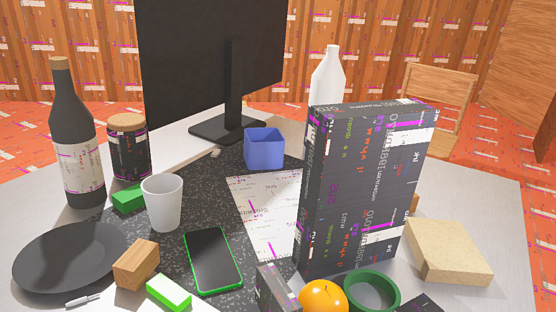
- Which of these is closer to the viewer: the monitor at (208, 60) or the block at (169, 293)?
- Going with the block.
- Range to the plate at (69, 257)?
- Estimated at 609 mm.
- Work out how far the box at (446, 252) is from the camera's viewpoint.
- 652 mm, roughly.
- Find the depth of the point at (242, 278).
- Approximately 593 mm.
- How much depth separates the point at (431, 114) from the point at (98, 187)?
- It's 204 mm farther away.
